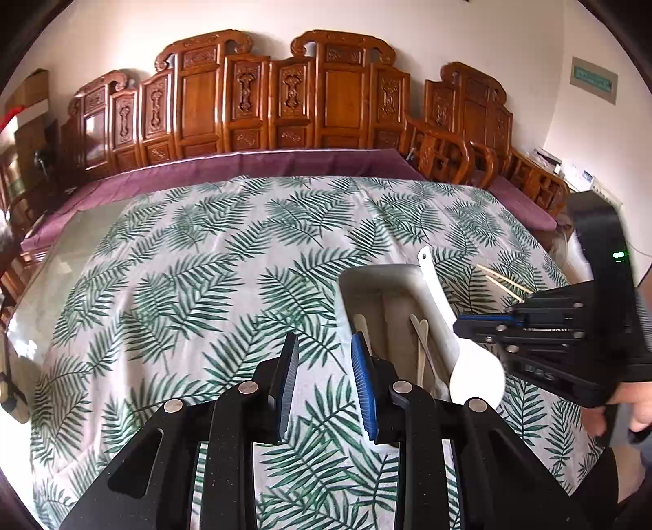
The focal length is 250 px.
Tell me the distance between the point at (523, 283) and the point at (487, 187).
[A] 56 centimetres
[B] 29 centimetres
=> A
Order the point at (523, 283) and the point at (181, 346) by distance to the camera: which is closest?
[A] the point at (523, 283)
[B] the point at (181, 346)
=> B
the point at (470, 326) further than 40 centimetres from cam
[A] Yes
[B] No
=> B
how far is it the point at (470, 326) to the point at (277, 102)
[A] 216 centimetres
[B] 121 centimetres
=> B
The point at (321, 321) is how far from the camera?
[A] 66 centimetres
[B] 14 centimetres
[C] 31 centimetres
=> C
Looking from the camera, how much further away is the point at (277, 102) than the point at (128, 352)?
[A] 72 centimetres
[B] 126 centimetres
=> A
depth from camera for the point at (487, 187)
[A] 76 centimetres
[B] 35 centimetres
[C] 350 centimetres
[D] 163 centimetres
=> A
